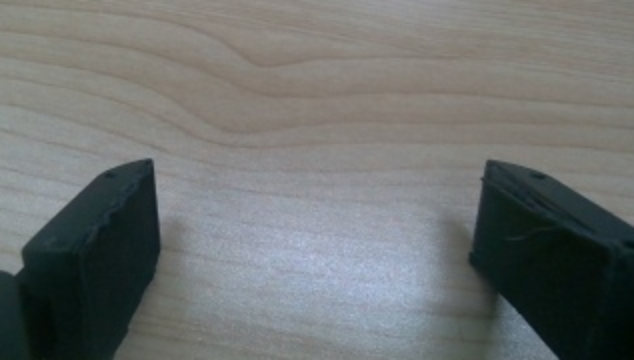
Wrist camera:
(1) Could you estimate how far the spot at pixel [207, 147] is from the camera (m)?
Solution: 0.116
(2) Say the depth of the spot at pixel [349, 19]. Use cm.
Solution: 14.1
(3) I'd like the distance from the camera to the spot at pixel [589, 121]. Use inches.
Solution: 5.1
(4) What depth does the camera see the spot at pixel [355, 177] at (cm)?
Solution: 11.5
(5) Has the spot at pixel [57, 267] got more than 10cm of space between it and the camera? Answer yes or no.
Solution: no
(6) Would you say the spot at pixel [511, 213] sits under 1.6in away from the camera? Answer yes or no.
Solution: no
